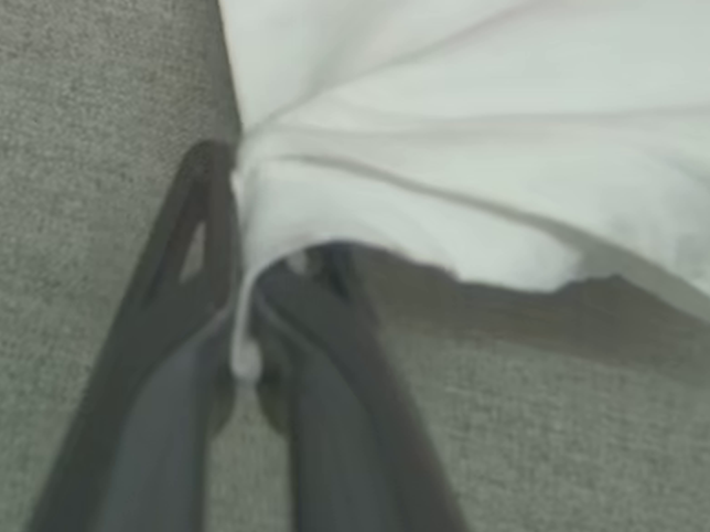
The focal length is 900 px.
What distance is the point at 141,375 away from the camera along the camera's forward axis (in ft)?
0.242

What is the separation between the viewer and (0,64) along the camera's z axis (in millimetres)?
148

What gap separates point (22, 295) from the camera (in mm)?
143

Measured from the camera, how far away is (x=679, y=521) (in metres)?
0.175

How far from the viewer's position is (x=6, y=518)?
13.5cm

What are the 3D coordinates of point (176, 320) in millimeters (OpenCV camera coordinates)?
(-16, 5, 79)

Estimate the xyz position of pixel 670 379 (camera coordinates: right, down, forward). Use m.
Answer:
(0.057, 0.019, 0.180)

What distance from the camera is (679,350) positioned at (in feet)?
0.596

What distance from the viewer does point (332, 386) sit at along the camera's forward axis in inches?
3.03

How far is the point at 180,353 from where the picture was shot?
0.250ft

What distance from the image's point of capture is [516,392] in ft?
0.554
